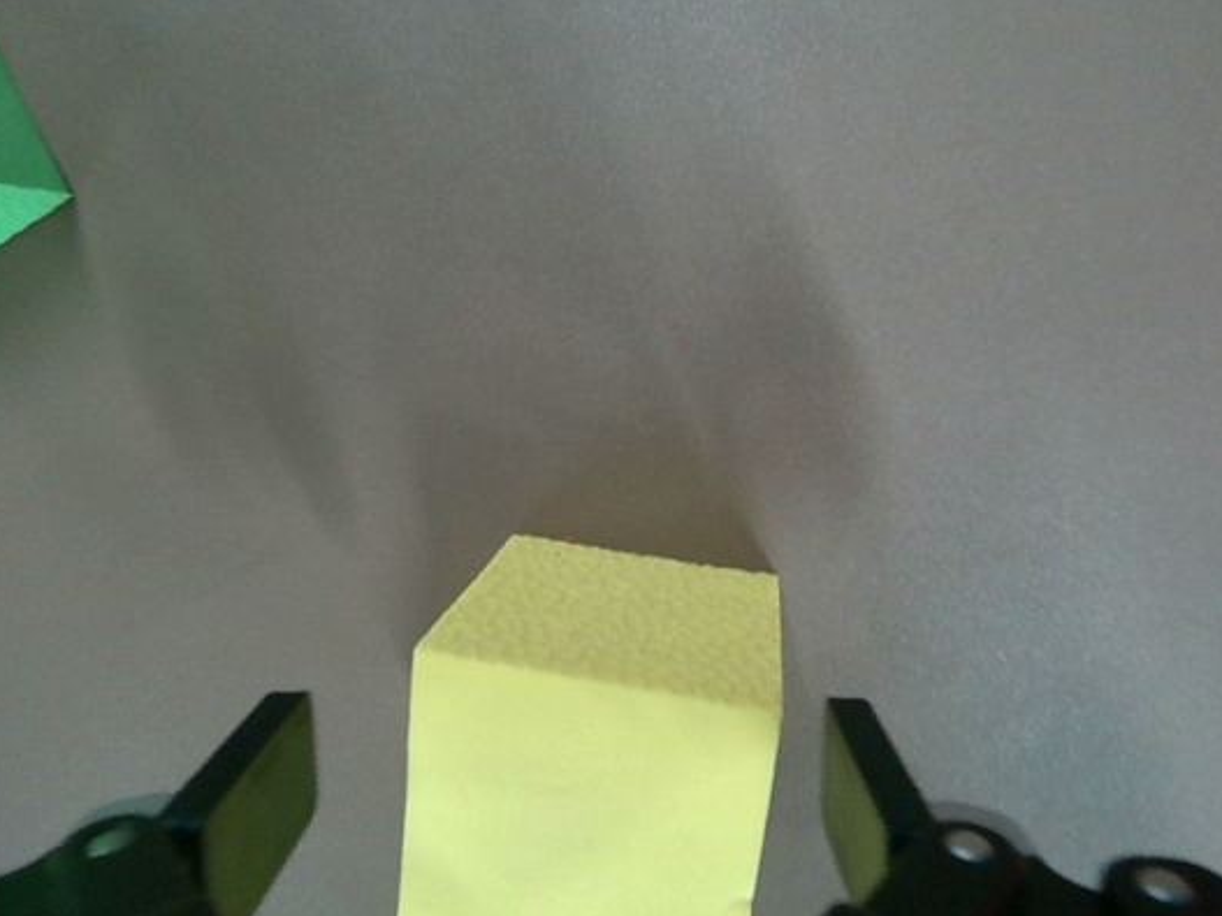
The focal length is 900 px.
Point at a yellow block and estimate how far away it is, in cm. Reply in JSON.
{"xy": [599, 689], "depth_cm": 14.0}
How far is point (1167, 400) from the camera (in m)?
0.177
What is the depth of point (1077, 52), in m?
0.169
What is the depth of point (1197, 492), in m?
0.179
